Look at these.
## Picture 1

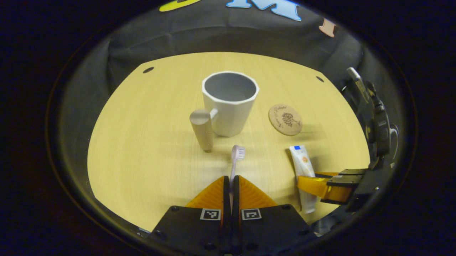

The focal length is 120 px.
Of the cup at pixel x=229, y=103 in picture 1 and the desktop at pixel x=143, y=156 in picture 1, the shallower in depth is the cup.
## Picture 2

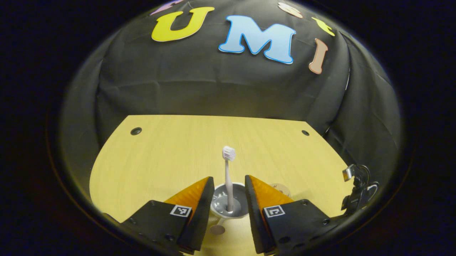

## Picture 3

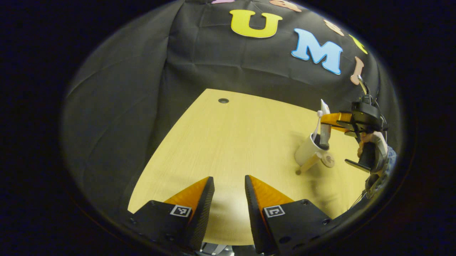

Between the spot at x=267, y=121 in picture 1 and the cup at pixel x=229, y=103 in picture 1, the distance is 15 cm.
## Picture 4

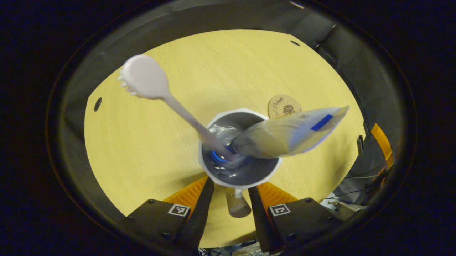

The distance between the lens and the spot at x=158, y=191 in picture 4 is 17 cm.
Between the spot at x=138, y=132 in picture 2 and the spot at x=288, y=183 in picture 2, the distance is 59 cm.
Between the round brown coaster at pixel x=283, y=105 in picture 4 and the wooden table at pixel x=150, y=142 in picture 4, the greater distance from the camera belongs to the round brown coaster.
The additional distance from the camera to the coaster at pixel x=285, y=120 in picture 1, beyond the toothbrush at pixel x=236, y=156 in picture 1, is 11 cm.
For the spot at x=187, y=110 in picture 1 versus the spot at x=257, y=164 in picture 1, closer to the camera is the spot at x=257, y=164 in picture 1.
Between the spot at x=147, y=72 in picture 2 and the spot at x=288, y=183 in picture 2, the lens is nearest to the spot at x=288, y=183 in picture 2.
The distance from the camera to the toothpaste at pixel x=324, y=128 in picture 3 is 25 cm.
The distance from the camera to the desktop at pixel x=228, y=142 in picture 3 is 39 cm.
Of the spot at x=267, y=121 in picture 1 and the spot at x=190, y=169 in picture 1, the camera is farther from the spot at x=267, y=121 in picture 1.
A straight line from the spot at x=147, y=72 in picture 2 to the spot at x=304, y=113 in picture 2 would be 95 cm long.
